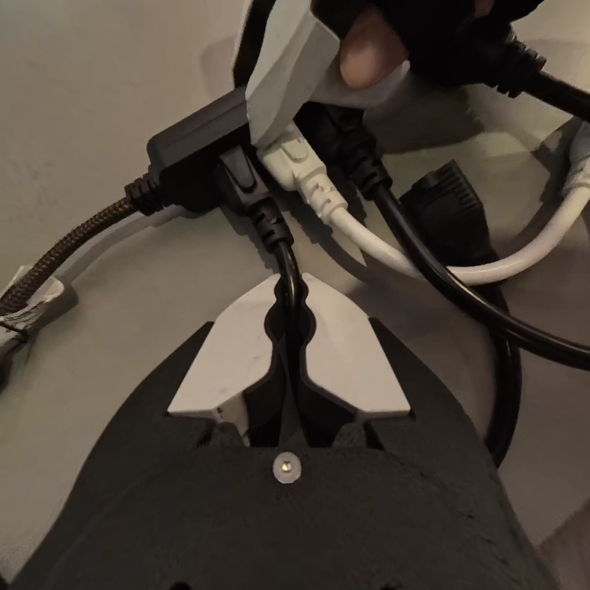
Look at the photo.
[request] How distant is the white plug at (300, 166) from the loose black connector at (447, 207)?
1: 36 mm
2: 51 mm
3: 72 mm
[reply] 3: 72 mm
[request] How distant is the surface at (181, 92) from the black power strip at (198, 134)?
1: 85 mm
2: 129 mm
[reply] 1: 85 mm
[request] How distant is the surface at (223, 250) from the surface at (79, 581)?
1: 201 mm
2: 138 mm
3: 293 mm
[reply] 2: 138 mm
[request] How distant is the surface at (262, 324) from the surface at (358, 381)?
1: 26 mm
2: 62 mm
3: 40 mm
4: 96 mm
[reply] 3: 40 mm
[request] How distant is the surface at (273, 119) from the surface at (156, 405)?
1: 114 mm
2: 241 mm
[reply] 1: 114 mm
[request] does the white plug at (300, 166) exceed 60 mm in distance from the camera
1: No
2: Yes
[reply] 2: Yes
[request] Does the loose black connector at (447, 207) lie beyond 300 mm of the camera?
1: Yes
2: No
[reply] 2: No
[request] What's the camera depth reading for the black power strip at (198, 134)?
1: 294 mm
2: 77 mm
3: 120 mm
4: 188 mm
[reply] 3: 120 mm
